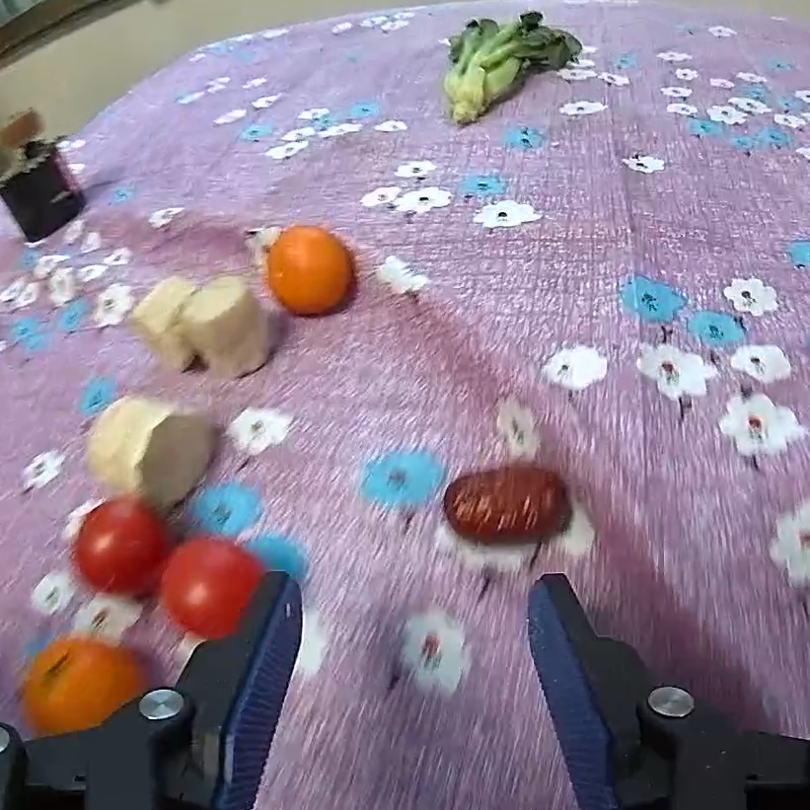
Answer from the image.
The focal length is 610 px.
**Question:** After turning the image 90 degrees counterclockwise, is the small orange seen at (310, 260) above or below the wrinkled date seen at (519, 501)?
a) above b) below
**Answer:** b) below

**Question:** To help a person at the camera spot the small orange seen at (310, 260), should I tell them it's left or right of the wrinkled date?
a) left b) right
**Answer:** a) left

